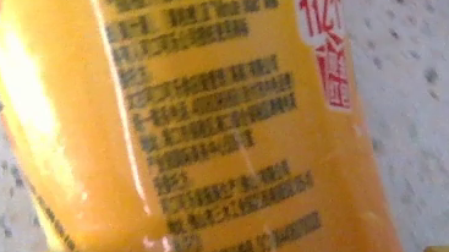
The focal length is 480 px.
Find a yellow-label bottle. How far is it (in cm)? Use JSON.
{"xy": [208, 100], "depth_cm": 5.7}
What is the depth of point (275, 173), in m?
0.060
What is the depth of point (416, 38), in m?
0.126
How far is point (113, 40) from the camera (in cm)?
5.4
